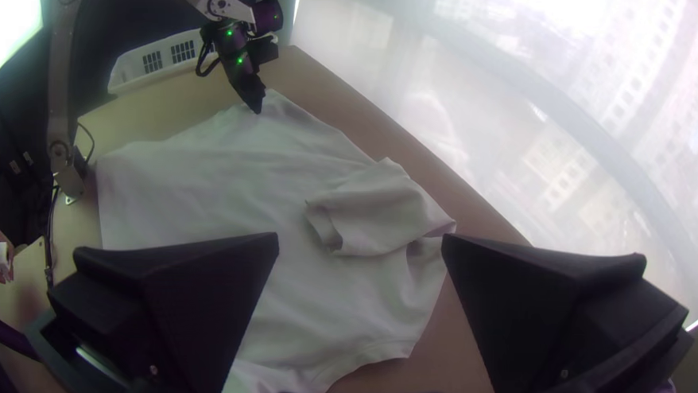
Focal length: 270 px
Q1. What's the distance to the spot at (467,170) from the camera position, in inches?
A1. ~28.8 inches.

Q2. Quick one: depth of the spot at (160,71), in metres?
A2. ~0.544 metres.

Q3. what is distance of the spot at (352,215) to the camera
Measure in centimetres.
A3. ~37.5 centimetres.

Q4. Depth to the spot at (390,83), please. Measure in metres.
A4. ~0.832 metres.

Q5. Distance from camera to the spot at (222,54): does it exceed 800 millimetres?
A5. No.

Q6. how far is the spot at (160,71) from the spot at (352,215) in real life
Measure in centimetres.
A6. ~64.0 centimetres.

